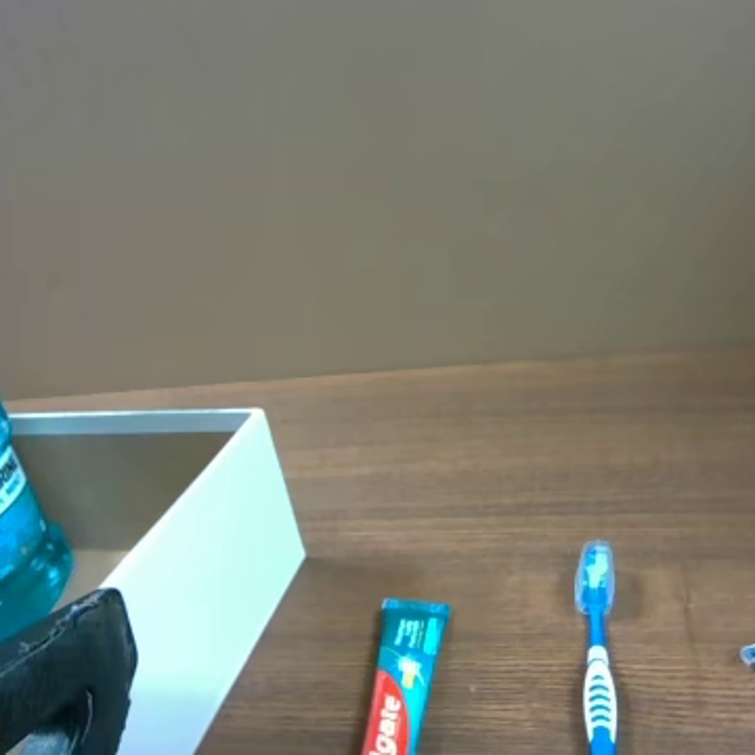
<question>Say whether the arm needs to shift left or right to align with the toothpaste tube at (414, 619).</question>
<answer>left</answer>
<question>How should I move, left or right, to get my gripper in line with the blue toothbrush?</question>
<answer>right</answer>
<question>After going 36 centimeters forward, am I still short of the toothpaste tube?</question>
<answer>no</answer>
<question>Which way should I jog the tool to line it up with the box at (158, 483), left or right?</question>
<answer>left</answer>
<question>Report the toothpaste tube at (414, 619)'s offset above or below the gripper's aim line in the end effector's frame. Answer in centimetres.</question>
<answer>17.8 centimeters down</answer>
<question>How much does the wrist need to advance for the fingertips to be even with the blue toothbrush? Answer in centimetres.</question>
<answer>20.3 centimeters</answer>
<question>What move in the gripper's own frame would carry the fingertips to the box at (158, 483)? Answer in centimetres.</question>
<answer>18.3 centimeters left, 14.6 centimeters down, 25.3 centimeters forward</answer>
